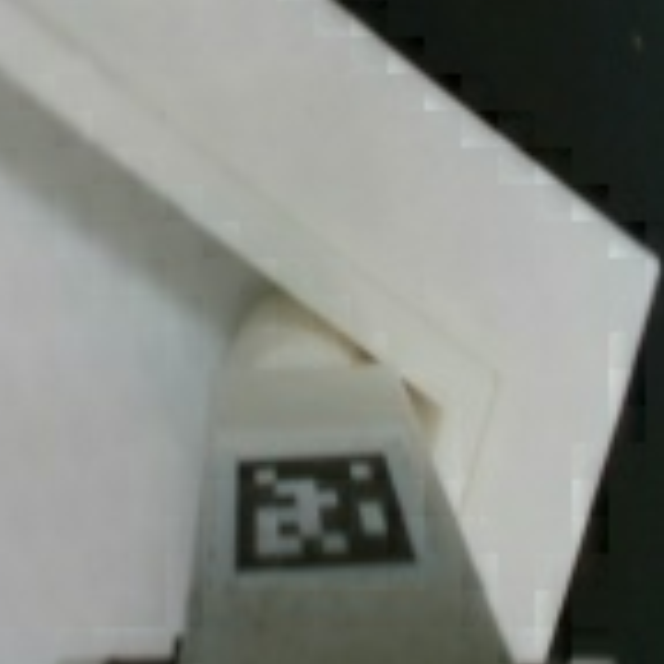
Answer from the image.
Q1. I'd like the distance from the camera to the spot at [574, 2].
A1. About 14.4 cm

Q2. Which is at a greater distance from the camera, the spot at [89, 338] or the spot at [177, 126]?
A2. The spot at [89, 338]

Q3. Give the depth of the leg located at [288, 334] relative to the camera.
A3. About 12.5 cm

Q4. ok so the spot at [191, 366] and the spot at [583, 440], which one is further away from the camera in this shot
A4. The spot at [191, 366]

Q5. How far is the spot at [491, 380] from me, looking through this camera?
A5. About 12.2 cm

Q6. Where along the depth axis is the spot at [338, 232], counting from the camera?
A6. About 11.7 cm

